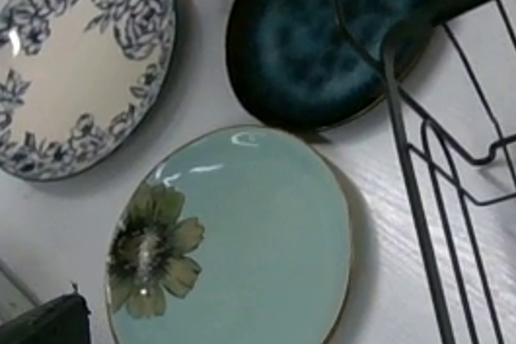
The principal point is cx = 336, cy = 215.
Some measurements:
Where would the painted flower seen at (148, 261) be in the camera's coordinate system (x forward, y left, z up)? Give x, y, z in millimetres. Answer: (565, 138, -34)
